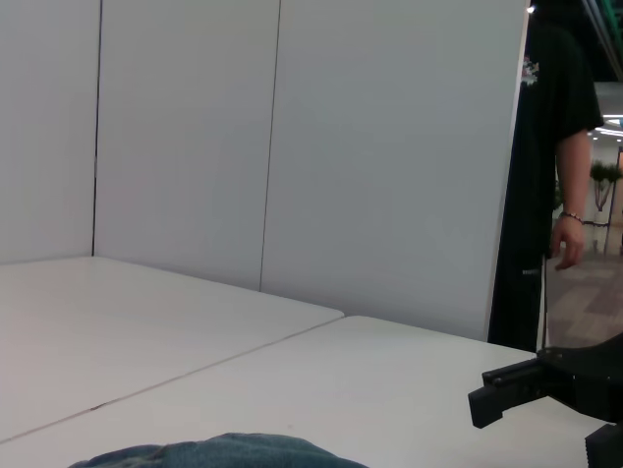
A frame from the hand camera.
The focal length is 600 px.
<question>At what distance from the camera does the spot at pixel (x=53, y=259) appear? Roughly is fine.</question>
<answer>Approximately 109 centimetres.</answer>
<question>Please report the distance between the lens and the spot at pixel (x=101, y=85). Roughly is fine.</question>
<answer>Approximately 112 centimetres.</answer>
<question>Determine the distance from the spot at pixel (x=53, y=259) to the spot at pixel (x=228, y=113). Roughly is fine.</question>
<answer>Approximately 42 centimetres.</answer>
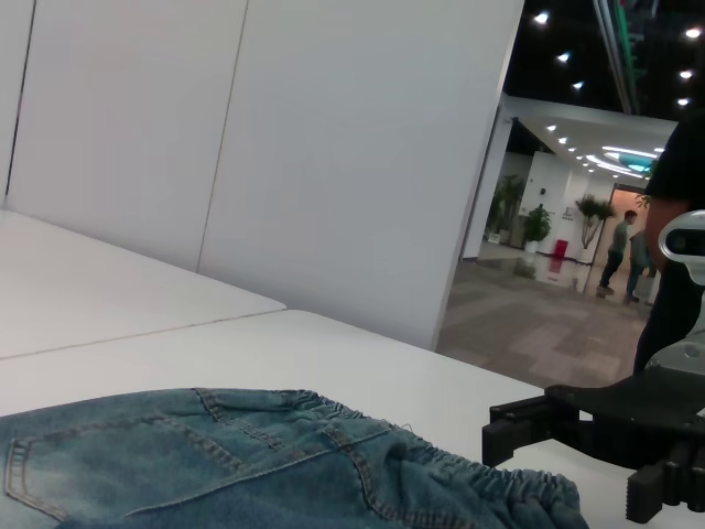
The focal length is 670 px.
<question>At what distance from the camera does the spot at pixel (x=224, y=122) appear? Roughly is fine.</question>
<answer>Approximately 96 centimetres.</answer>
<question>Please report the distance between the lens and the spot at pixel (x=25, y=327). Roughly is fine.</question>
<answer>Approximately 59 centimetres.</answer>
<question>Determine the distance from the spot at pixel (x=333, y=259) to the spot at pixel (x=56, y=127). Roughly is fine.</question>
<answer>Approximately 51 centimetres.</answer>
